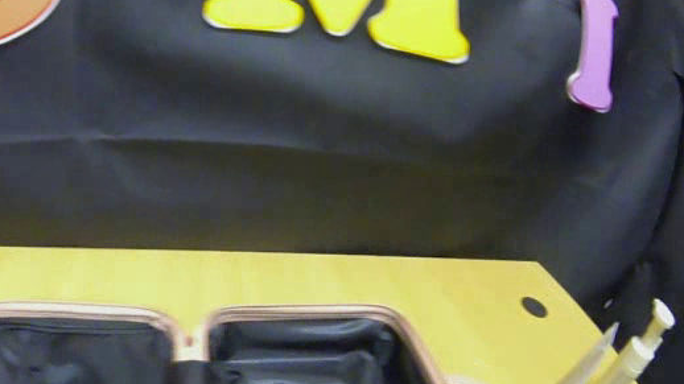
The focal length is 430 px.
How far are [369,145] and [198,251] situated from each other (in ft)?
0.916

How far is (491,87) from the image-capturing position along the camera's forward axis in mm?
553

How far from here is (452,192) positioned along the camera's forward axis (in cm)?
61.0

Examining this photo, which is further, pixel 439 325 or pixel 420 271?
pixel 420 271

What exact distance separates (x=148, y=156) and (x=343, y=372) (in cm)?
35.0

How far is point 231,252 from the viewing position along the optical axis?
0.561 meters

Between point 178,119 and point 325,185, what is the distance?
0.666ft

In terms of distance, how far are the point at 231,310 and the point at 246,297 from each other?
0.126 meters

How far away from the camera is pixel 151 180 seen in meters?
0.462

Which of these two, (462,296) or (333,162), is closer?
(333,162)

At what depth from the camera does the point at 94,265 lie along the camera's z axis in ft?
1.507

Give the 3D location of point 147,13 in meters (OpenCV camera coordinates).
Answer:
(-0.185, -0.235, 0.393)

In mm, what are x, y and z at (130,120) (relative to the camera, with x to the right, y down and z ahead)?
(-228, -100, 425)

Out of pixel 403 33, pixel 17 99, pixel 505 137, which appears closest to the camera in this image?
pixel 17 99

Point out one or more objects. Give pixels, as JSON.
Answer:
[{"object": "white pump bottle", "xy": [623, 362]}]

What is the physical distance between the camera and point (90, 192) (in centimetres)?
44.1

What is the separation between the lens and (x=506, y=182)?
63.4cm

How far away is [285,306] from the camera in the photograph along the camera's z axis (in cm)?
39.0
